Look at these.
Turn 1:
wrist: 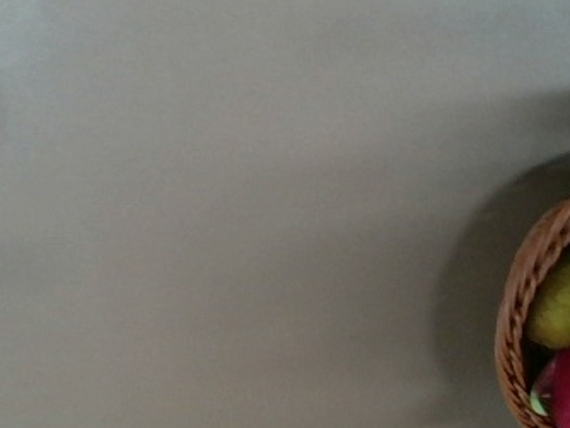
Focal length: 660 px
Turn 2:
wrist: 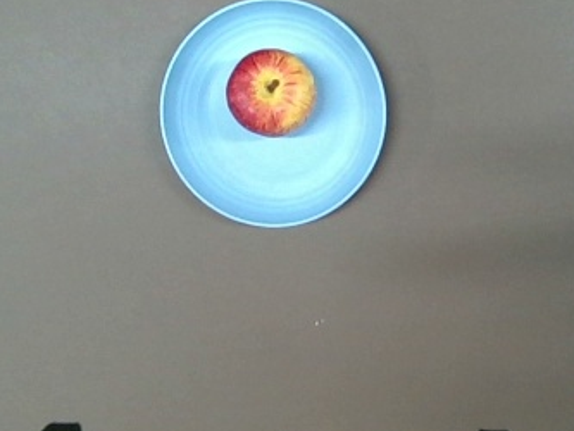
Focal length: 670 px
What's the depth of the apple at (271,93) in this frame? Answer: about 541 millimeters
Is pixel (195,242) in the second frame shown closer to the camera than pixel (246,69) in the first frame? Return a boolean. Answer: false
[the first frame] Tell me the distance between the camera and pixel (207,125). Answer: about 453 millimeters
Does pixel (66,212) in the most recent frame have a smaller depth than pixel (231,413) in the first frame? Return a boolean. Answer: false
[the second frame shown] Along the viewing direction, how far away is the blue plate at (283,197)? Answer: about 613 millimeters
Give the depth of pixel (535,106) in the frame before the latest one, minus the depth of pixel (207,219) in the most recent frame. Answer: -161 millimeters
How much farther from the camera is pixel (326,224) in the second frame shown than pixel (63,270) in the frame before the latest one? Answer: 151 millimeters
